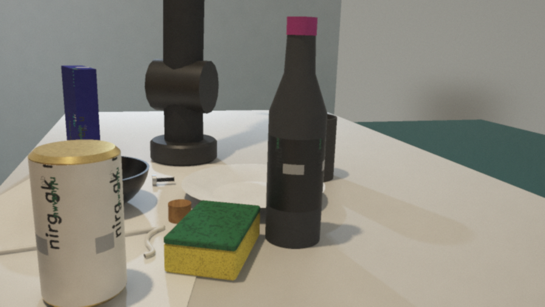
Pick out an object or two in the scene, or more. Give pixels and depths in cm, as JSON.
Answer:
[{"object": "can", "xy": [78, 222], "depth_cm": 33.5}, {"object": "bolt", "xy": [162, 179], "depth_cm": 65.6}, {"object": "box", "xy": [81, 102], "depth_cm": 75.9}, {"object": "cylinder", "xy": [178, 209], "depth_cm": 52.1}]

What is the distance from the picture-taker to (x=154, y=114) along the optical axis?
1260 mm

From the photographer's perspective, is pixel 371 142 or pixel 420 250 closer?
pixel 420 250

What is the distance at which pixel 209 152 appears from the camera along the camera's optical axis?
77.7 centimetres

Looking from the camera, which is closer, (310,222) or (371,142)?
(310,222)

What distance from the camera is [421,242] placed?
19.71 inches

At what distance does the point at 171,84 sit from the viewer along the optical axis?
739 mm

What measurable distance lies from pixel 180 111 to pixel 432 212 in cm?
42.2

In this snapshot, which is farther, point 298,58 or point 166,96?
point 166,96

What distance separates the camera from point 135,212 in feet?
1.823

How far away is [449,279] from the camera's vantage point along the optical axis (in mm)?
422

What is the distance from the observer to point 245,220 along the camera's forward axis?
0.451 metres

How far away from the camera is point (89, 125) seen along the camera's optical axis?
77.5 centimetres

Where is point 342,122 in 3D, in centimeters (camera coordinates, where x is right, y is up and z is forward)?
(18.9, 8.2, 123.1)

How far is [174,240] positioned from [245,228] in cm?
6.8

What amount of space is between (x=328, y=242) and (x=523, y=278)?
187mm

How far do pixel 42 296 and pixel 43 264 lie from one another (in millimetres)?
33

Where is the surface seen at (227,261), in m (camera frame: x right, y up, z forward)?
(-0.039, -0.094, 0.400)
